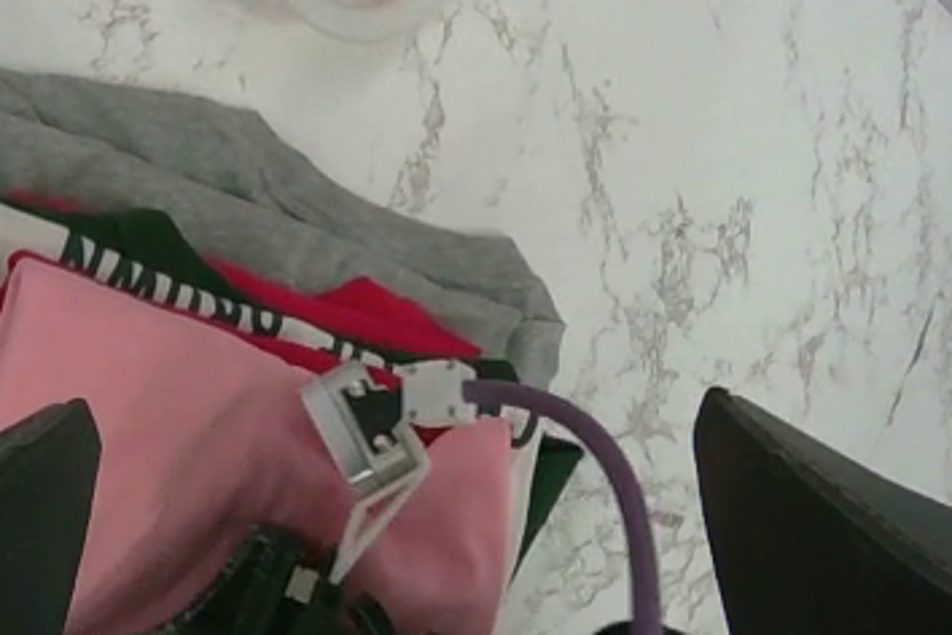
### Fingertips to the pink t-shirt at (211, 450), what's the distance?
Options: 0.35 m | 0.21 m
0.21 m

